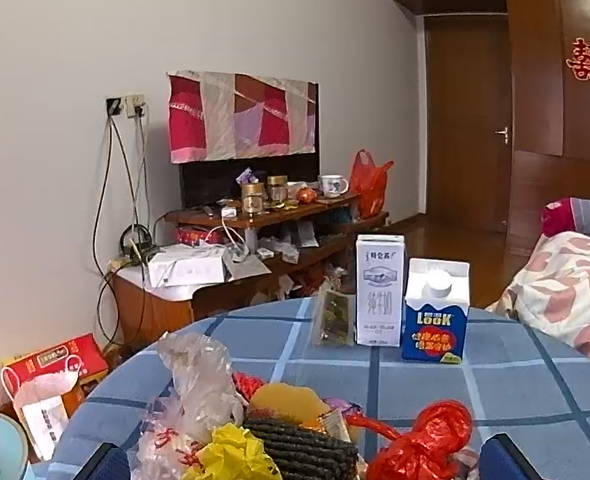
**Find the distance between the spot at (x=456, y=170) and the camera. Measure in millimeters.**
3900 mm.

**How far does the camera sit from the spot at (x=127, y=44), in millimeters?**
1543 mm.

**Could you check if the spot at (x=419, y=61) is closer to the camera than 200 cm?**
No.

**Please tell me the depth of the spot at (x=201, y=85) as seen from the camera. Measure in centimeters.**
161.5 cm.

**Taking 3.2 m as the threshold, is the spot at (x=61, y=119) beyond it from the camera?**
No.

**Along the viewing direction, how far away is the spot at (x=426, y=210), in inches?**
165.1 in.

